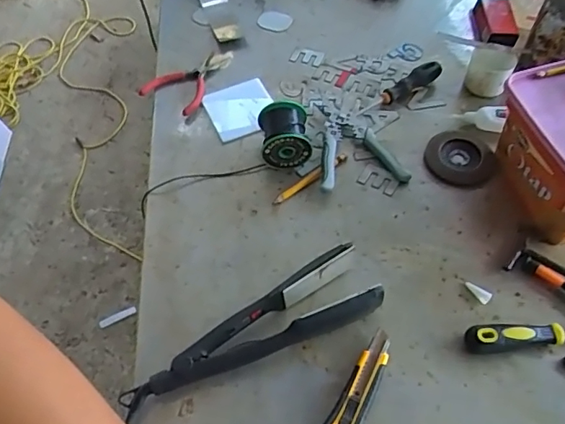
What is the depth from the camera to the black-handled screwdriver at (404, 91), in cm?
81.6
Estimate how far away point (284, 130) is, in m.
0.71
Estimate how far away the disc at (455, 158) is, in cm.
74.7
